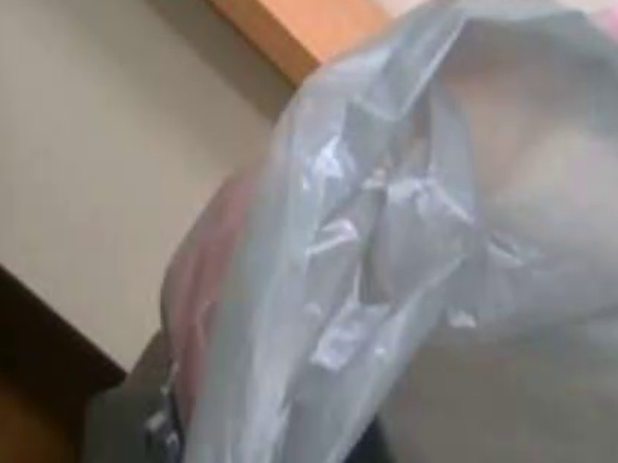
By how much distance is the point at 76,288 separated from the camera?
1.184 ft

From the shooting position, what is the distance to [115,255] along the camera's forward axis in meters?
0.356

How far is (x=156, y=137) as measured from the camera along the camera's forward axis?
1.099ft

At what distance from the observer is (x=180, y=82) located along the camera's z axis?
32.6 centimetres

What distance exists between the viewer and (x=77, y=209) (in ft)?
1.138

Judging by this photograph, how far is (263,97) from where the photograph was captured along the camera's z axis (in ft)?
1.082

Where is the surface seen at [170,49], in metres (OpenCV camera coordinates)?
(-0.062, -0.061, 0.321)

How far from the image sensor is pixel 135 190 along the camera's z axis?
344 millimetres

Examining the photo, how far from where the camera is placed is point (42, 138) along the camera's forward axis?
33.4 centimetres

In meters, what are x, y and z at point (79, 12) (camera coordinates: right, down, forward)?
(-0.102, -0.074, 0.314)

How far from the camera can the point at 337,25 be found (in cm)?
39.7

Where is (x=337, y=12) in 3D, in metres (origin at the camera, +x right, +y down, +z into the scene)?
(0.014, -0.092, 0.428)
